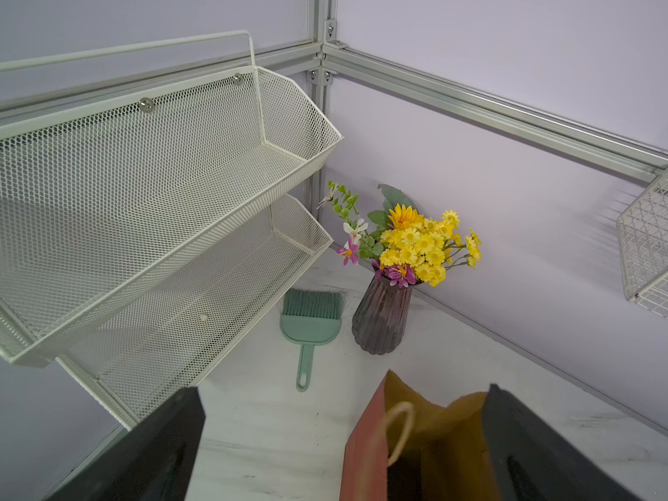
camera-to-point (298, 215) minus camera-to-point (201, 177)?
12.2 cm

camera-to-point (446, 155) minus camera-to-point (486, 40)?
11.1 cm

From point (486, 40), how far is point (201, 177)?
40.7 cm

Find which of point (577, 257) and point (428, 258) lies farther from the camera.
point (577, 257)

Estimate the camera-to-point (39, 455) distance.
39.0 cm

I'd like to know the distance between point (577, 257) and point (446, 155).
26.0 cm

